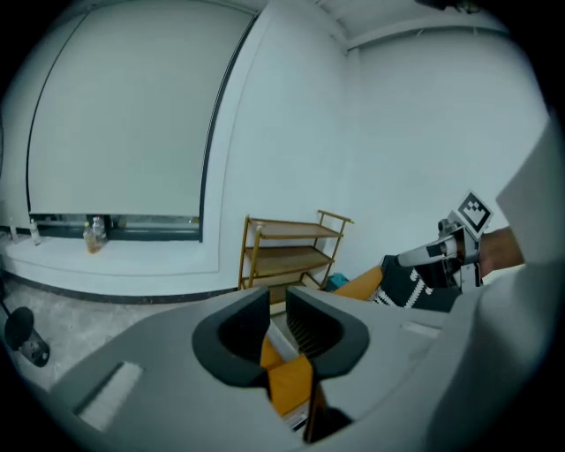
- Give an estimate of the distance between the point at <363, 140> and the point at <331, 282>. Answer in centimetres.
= 123
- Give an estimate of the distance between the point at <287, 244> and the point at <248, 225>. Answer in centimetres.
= 39
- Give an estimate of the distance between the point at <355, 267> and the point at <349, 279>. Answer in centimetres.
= 13
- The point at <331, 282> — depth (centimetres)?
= 103
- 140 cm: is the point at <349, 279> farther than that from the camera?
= no
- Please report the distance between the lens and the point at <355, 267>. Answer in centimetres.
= 102
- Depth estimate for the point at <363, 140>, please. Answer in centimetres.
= 92
